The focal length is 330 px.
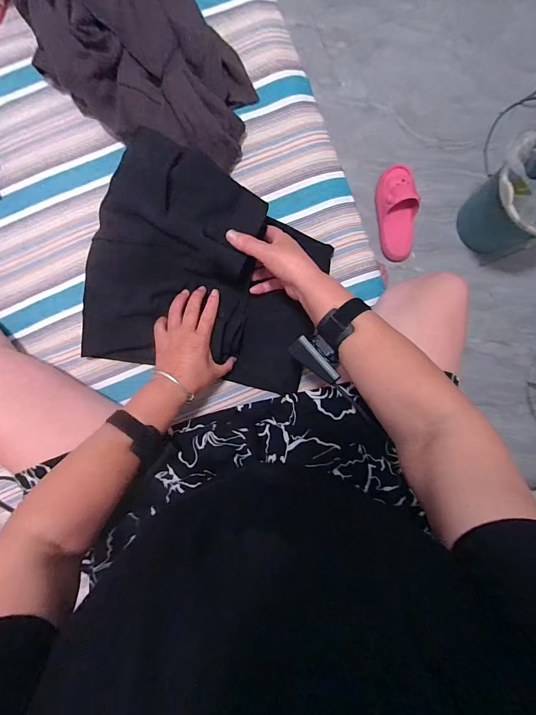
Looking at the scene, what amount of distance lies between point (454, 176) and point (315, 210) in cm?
81.6

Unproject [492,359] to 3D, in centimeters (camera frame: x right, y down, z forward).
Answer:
(72.9, 0.7, 107.1)

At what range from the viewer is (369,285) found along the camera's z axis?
0.522 meters

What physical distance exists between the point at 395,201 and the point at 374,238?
11.6 cm

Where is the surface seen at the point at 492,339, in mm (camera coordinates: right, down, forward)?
(729, -60, 1074)

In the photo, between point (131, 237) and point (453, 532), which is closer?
point (453, 532)

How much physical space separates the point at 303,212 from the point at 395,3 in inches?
45.28

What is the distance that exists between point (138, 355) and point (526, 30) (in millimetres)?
1669

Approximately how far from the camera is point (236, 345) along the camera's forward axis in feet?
1.611

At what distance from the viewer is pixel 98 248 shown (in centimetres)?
45.4

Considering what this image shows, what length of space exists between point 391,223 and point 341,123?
392mm

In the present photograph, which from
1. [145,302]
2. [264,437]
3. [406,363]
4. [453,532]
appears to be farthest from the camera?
[145,302]

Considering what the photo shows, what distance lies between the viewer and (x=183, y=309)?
469 millimetres

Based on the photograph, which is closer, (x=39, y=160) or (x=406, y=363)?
(x=406, y=363)

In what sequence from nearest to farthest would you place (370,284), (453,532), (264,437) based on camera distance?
1. (453,532)
2. (264,437)
3. (370,284)

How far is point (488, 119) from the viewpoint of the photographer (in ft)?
3.451

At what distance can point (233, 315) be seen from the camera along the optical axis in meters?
0.473

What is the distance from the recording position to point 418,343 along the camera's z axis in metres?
0.452

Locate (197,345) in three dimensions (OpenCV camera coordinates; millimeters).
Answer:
(-96, -16, 452)

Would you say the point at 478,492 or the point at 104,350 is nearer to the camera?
the point at 478,492

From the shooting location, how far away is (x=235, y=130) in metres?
0.484

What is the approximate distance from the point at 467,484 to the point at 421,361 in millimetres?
120

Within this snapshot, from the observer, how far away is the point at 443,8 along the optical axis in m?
1.091
